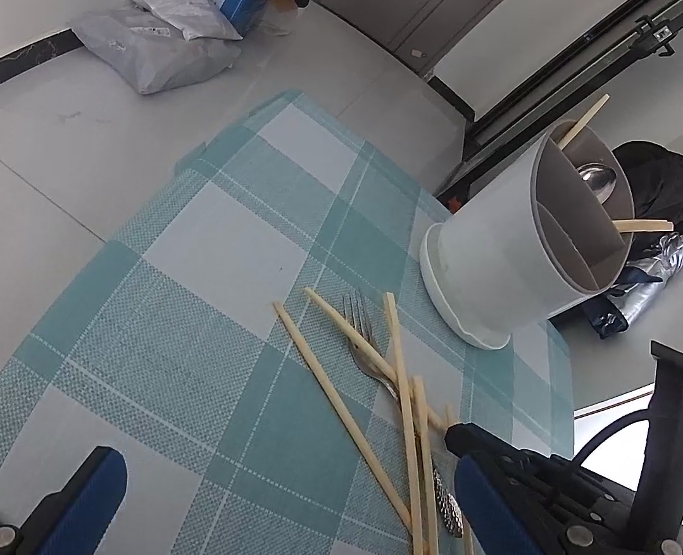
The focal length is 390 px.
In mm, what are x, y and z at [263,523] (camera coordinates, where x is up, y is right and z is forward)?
(-104, -31, 140)

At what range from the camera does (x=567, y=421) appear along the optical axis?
362mm

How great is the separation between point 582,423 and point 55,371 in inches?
24.51

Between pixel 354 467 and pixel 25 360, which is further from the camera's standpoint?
pixel 354 467

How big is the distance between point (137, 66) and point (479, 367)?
36.97 inches

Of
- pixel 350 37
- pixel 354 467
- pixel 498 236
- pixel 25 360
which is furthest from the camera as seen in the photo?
pixel 350 37

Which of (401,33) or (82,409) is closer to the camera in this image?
(82,409)

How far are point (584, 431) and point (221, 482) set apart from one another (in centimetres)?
55.9

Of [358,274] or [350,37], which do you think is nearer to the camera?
[358,274]

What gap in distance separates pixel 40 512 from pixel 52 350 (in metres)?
0.088

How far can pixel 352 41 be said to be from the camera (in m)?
1.901

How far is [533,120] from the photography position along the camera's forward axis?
35.74 inches

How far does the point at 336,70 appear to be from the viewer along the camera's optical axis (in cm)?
152.1

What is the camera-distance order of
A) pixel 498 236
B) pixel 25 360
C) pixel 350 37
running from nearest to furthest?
pixel 25 360, pixel 498 236, pixel 350 37

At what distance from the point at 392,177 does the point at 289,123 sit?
0.360 feet

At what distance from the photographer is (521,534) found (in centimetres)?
6.6

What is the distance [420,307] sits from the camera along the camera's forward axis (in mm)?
283

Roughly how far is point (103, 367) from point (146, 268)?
0.053 m

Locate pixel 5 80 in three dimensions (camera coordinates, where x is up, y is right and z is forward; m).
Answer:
(0.539, -0.762, 0.588)

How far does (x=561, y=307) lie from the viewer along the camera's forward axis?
0.247 meters

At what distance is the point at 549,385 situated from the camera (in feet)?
1.196

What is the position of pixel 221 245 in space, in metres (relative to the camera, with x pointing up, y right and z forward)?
(0.018, -0.063, 0.201)

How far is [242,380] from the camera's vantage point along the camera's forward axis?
0.558 feet
